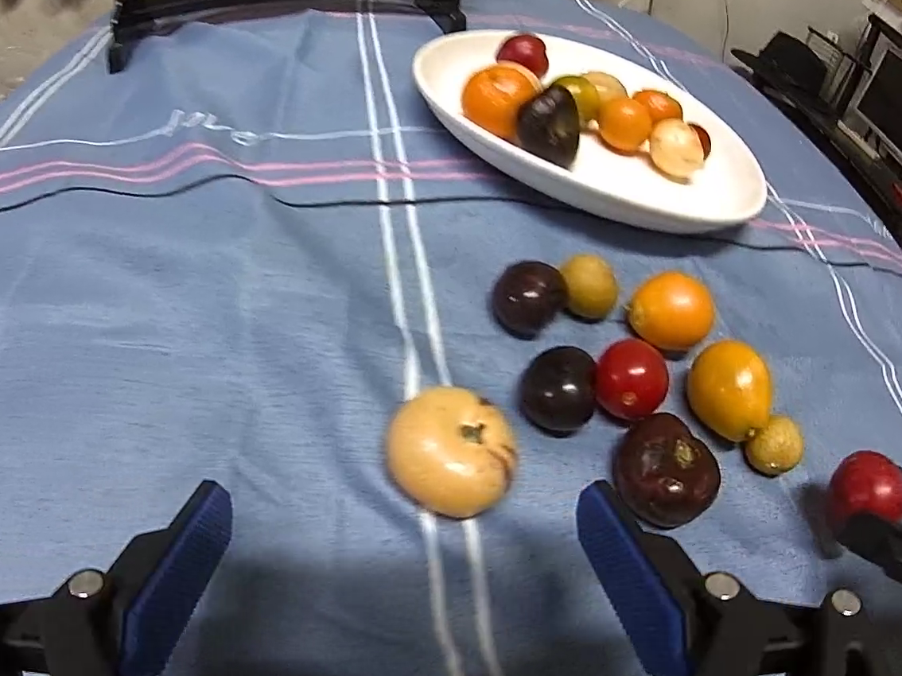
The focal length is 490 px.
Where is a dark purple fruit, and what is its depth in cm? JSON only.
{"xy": [554, 390], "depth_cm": 16.3}
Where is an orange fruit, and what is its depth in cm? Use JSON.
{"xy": [727, 386], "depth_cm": 15.9}
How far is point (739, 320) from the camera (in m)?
0.213
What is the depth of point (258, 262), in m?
0.192
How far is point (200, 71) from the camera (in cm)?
32.6
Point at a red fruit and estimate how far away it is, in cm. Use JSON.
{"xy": [630, 382], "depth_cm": 16.3}
